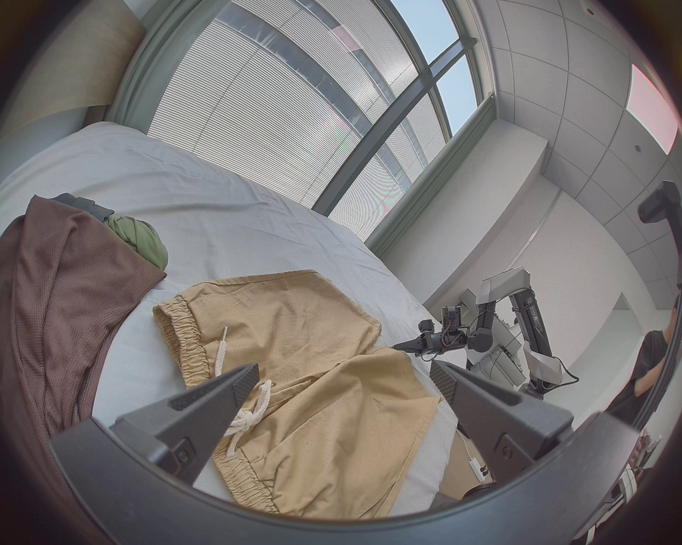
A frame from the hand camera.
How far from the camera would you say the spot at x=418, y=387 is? The depth is 40cm.
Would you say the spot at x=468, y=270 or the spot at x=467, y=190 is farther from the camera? That would be the spot at x=468, y=270.
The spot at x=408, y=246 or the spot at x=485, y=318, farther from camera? The spot at x=408, y=246 is further.
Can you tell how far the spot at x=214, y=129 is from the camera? Roughly 75cm from the viewpoint.
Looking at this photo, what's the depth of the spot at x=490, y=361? The depth is 181cm.
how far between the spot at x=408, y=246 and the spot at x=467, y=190 About 103cm apart.
